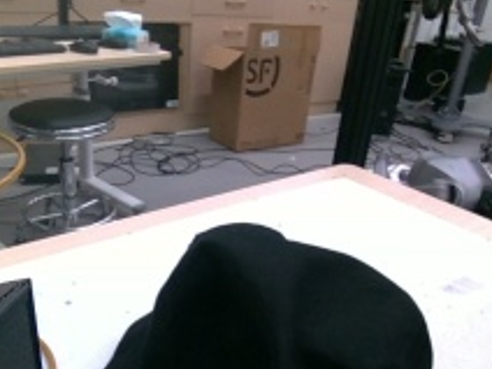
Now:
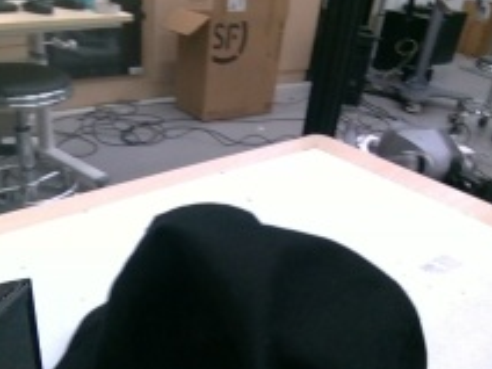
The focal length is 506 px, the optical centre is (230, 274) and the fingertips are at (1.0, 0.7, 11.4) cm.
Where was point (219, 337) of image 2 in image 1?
[250, 335]
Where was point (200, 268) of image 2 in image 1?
[234, 278]
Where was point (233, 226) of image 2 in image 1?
[263, 242]
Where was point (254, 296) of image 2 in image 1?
[279, 299]
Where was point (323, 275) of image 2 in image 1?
[340, 283]
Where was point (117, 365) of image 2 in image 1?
[161, 362]
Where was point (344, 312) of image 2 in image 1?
[358, 315]
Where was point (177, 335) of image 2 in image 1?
[214, 335]
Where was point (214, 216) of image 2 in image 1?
[247, 234]
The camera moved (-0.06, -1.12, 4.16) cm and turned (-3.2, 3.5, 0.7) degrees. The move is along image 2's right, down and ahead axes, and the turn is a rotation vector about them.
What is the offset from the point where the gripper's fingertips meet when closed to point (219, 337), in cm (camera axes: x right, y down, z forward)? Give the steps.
Match in image 1: (250, 335)
Lens distortion: small
With the camera's turn undone = (250, 335) rotated by (3.2, -3.5, -0.7) degrees = (220, 306)
Shift in y = 306 − 337 = -31 px
Pixels from centre = 306 − 274 = 32 px
Depth = (focal length × move down − pixels from centre × move ahead) ÷ shift = (506 × (-1.12) − 32 × 4.16) ÷ (-31) = (-566.72 − 133.12) ÷ (-31) = -699.84 ÷ (-31) = 22.6 cm
Right of the camera = (x − centre x) × depth ÷ focal length = (219 − 230) × 22.6 ÷ 506 = -0.5 cm
Down from the camera = (y − centre y) × depth ÷ focal length = (337 − 274) × 22.6 ÷ 506 = 2.8 cm
From the fingertips = (right, down, depth) − fingertips = (-0.5, 2.8, 22.6) − (1.0, 0.7, 11.4) = (-1.5, 2.1, 11.2) cm
If I closed now, would that point be between the fingertips? no
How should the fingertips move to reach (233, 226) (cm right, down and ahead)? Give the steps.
Match in image 1: (263, 242)
Lens distortion: small, but there's too little parallax to triangulate reliably
Estimated depth ≈ 24.2 cm
Right of the camera = (x − centre x) × depth ÷ focal length = (233 − 230) × 24.2 ÷ 506 = 0.1 cm
Down from the camera = (y − centre y) × depth ÷ focal length = (226 − 274) × 24.2 ÷ 506 = -2.3 cm
From the fingertips = (right, down, depth) − fingertips = (0.1, -2.3, 24.2) − (1.0, 0.7, 11.4) = (-0.9, -3.0, 12.8) cm
If I closed now, would that point be between the fingertips? no
